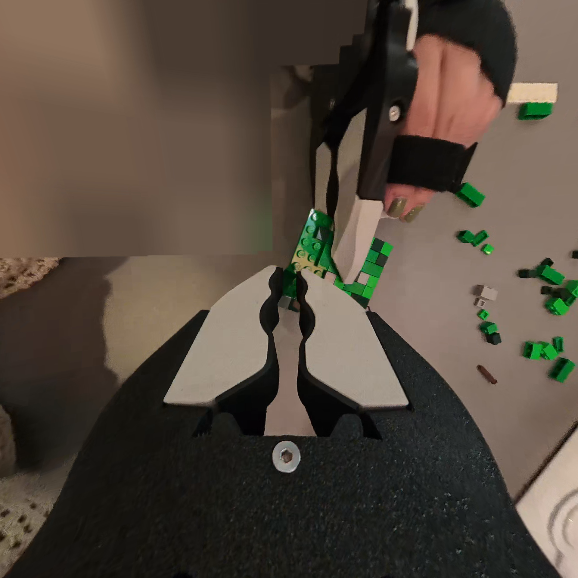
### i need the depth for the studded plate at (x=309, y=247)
0.154 m

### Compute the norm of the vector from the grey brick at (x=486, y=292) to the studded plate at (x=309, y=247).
0.197 m

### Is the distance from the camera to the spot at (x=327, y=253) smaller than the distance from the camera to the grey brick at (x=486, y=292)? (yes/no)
yes

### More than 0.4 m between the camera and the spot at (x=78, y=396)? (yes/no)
no

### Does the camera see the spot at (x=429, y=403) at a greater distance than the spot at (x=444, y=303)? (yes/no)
no

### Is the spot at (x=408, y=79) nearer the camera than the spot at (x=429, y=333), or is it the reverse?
the spot at (x=408, y=79)

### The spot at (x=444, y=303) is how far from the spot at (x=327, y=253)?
0.159 m

